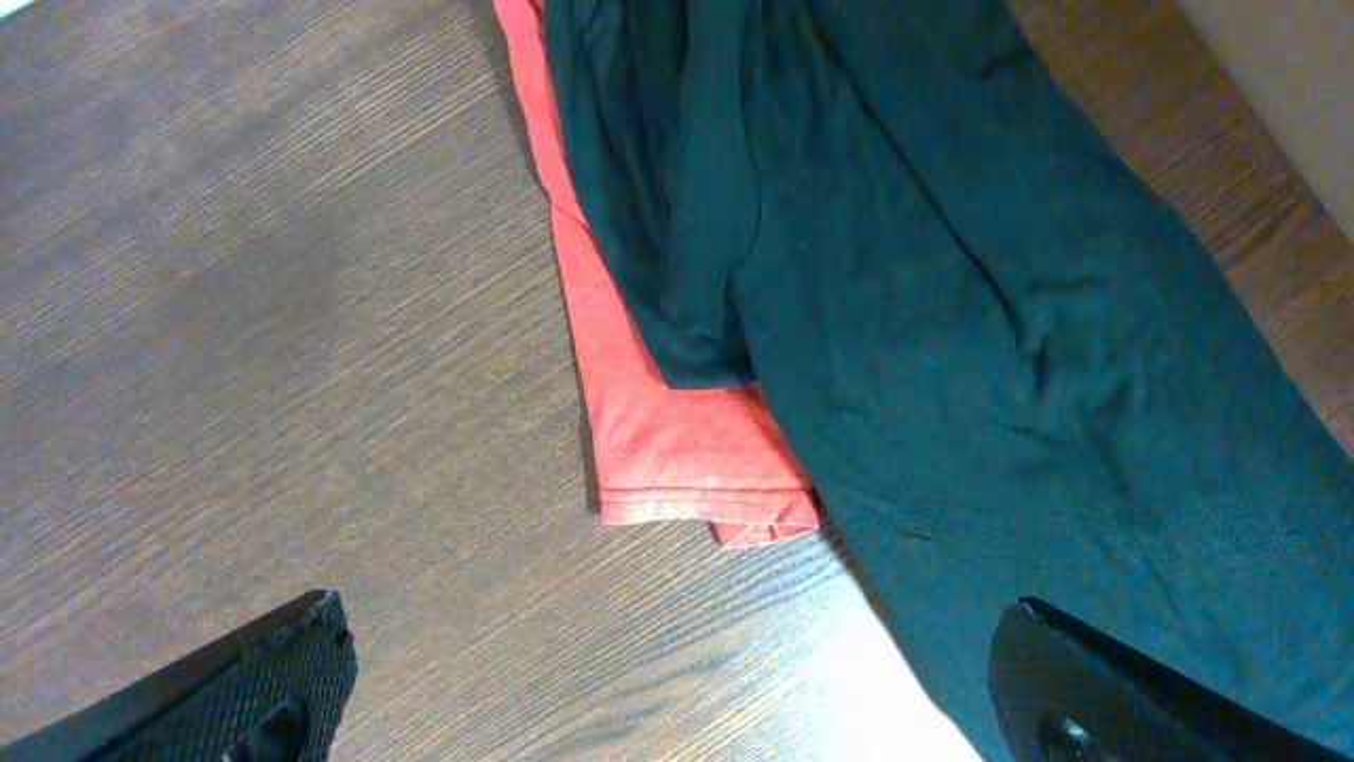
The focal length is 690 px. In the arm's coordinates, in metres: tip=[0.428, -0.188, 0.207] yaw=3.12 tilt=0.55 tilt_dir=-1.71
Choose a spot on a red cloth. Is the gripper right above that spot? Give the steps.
Red cloth: at (692, 458)
Going straight down, the gripper lands at: (637, 514)
Offset right in the picture ≈ 0.023 m
Offset up in the picture ≈ 0.025 m
Picture right, in the arm's axes = (cos(yaw), sin(yaw)) = (cos(3.12), sin(3.12)) = (-1.000, 0.022)
Picture up, in the arm's axes = (-sin(yaw), cos(yaw)) = (-0.022, -1.000)
Move = offset right × picture right + offset up × picture up = 0.023 × (-1.000, 0.022) + 0.025 × (-0.022, -1.000) = (-0.024, -0.024) m
Goal = tip + move = (0.428, -0.188) + (-0.024, -0.024) = (0.404, -0.212) m
Distance to move = √((-0.024)² + (-0.024)²) = 0.034 m
Lined up (within 0.02 m)? 0.034 ≥ 0.02, so no
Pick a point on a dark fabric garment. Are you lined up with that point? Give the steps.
Dark fabric garment: at (868, 208)
Going straight down, the gripper lands at: (637, 514)
Offset right in the picture ≈ 0.094 m
Offset up in the picture ≈ 0.130 m
Picture right, in the arm's axes = (cos(yaw), sin(yaw)) = (cos(3.12), sin(3.12)) = (-1.000, 0.022)
Picture up, in the arm's axes = (-sin(yaw), cos(yaw)) = (-0.022, -1.000)
Move = offset right × picture right + offset up × picture up = 0.094 × (-1.000, 0.022) + 0.130 × (-0.022, -1.000) = (-0.097, -0.128) m
Goal = tip + move = (0.428, -0.188) + (-0.097, -0.128) = (0.331, -0.316) m
Distance to move = √((-0.097)² + (-0.128)²) = 0.161 m
Lined up (within 0.02 m)? 0.161 ≥ 0.02, so no
